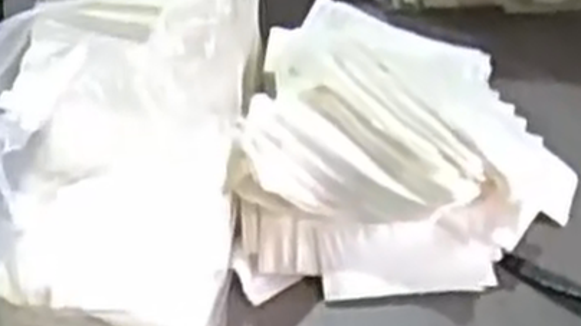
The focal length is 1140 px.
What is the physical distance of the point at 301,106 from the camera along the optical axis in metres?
0.639

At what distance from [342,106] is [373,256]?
0.085 m

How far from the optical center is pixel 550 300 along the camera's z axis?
63.8 cm

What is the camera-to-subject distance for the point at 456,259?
645 mm

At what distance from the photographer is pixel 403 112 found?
64.3 centimetres

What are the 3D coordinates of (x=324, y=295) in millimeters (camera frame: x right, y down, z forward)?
(18, 72, 626)

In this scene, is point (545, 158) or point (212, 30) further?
point (545, 158)

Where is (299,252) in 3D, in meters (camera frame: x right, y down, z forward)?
(0.005, 0.049, 0.630)

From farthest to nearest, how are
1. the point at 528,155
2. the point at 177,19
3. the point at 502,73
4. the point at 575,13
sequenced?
the point at 575,13 → the point at 502,73 → the point at 528,155 → the point at 177,19

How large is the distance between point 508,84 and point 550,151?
77 millimetres

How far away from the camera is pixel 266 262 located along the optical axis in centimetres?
62.8

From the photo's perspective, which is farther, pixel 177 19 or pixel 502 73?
pixel 502 73

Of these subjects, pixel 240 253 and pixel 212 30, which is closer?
pixel 212 30

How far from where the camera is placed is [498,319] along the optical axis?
62.5cm

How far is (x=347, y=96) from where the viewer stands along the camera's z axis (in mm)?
645

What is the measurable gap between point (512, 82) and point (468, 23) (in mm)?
74

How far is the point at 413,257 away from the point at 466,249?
0.102 feet

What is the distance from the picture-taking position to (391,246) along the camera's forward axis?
2.101 feet

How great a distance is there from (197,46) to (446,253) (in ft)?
0.695

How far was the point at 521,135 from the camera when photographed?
706mm

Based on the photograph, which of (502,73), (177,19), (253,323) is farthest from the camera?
(502,73)

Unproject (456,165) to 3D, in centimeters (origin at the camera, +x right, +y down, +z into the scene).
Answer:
(9.2, 0.1, 63.6)

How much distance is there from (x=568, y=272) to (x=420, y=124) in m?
0.120
